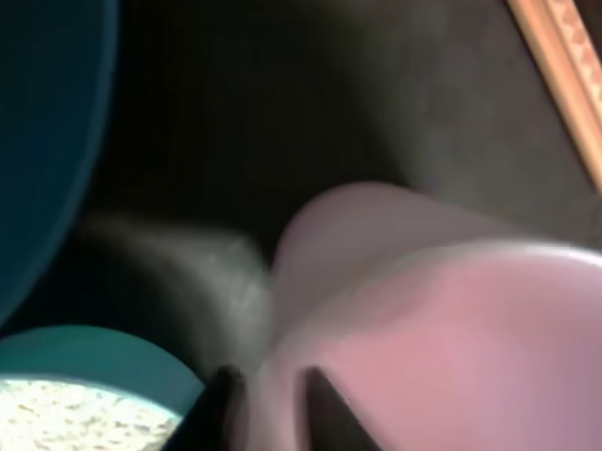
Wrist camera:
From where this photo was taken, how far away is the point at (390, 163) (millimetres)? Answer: 146
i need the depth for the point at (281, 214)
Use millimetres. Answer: 144
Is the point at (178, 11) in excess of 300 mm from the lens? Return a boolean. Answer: false
